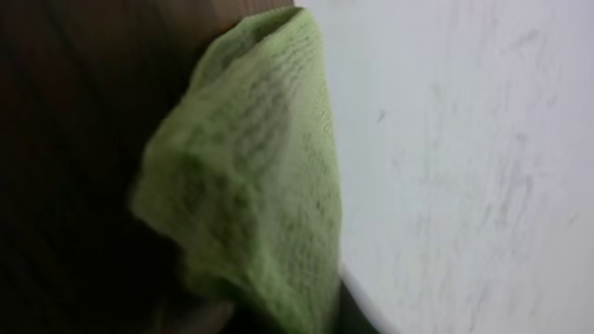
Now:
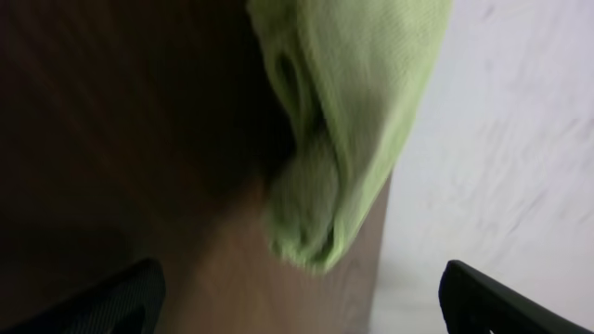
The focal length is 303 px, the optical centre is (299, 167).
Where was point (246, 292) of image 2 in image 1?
out of view
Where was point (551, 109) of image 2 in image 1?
[461, 203]
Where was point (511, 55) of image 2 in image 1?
[409, 156]
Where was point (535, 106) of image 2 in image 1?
[445, 201]
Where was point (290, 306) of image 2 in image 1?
out of view
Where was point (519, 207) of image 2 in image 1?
[465, 306]
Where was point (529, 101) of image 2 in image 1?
[439, 197]
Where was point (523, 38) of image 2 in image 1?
[415, 141]
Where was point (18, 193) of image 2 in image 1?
out of view
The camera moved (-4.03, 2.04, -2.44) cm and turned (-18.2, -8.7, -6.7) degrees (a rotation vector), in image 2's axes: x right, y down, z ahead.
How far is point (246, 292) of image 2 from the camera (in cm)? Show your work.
Match in image 1: out of view, so can't triangulate
Depth by eye ≈ 16.8 cm
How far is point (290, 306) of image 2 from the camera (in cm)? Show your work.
Match in image 1: out of view, so can't triangulate
Depth by eye ≈ 23.7 cm
